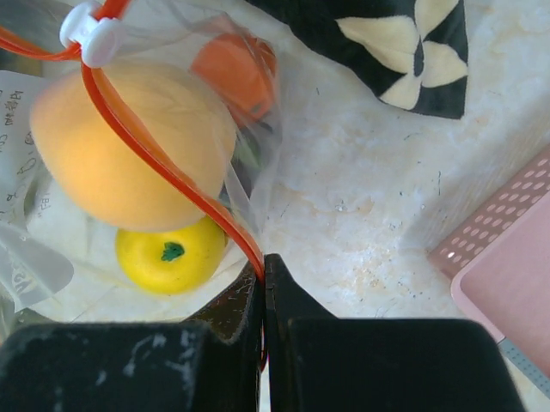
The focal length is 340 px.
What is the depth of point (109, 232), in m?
0.368
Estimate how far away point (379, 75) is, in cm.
27.6
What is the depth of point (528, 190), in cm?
28.6
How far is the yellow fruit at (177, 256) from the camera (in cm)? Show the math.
Actual size ~ 7.6 cm
Edges: (120, 265), (223, 250)
Apparent size = sqrt((223 - 120)**2 + (265 - 250)**2) = 104 px
Distance from the camera = focal length * actual size / apparent size = 340 * 7.6 / 104 = 24.8 cm
